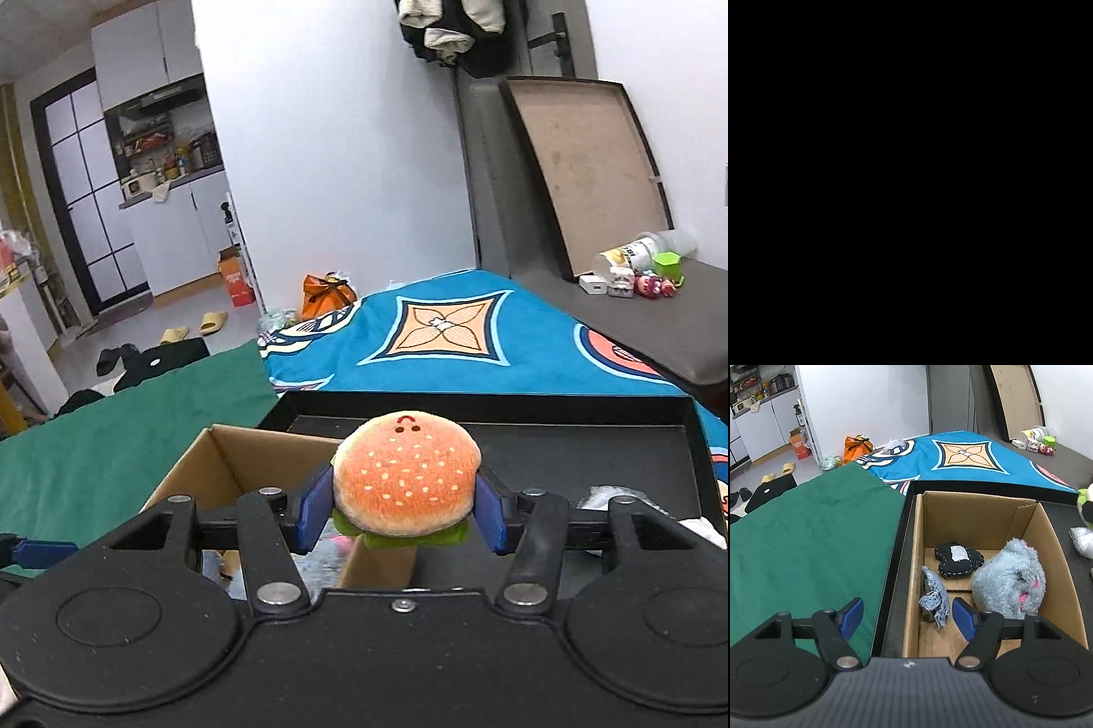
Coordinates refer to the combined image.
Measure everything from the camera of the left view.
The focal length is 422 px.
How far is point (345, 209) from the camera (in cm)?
148.7
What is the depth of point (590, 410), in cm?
34.5
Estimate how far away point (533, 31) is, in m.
0.865
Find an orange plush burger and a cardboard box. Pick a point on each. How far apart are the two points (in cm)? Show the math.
Orange plush burger: at (405, 479), depth ≈ 11.8 cm
Cardboard box: at (256, 457), depth ≈ 29.0 cm
Offset across the image ≈ 11.3 cm
Depth offset = 29.0 - 11.8 = 17.2 cm
Total distance = √(offset across the image² + depth offset²) = √(11.3² + 17.2²) = 20.6 cm
